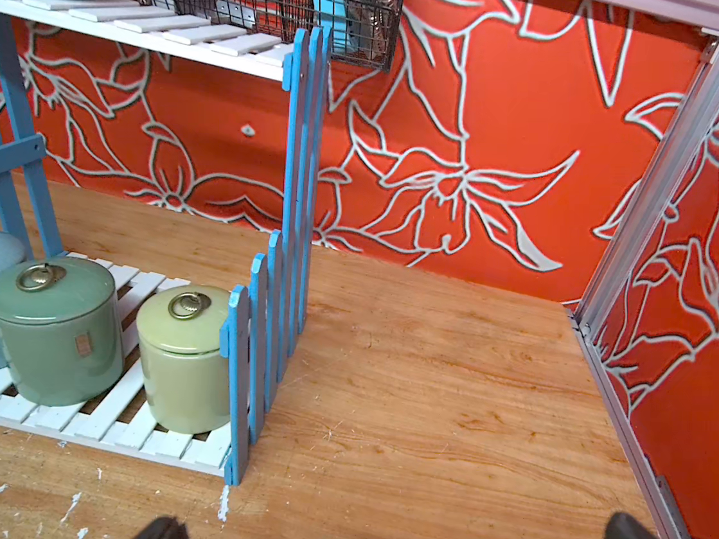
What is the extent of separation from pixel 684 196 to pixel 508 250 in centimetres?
23.7

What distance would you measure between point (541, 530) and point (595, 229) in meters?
0.44

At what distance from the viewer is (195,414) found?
0.35 meters

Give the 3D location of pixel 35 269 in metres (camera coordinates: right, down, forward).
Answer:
(-0.238, 0.001, 0.338)

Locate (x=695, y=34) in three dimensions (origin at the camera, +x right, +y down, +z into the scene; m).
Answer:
(0.408, -0.265, 0.506)

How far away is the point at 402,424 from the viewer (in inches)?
16.55

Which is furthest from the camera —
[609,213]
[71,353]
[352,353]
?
[609,213]

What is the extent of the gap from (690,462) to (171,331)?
20.55 inches

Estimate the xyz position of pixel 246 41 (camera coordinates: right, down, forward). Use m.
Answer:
(-0.084, -0.161, 0.345)

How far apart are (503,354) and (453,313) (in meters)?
0.09

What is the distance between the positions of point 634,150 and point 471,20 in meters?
0.28

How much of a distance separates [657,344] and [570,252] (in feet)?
0.60

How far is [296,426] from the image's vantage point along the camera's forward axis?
0.40 meters

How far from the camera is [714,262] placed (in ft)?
1.49

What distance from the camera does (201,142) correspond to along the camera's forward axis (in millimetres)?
687

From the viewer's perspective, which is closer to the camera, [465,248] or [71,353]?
[71,353]

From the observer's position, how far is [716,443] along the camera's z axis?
1.310 ft

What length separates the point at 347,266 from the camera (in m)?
0.65

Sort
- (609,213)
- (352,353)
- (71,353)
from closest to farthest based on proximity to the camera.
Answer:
(71,353), (352,353), (609,213)

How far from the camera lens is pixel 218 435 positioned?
0.36 metres

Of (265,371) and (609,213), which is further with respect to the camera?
(609,213)

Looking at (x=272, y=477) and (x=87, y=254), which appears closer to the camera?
(x=272, y=477)

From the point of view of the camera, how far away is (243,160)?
0.69m
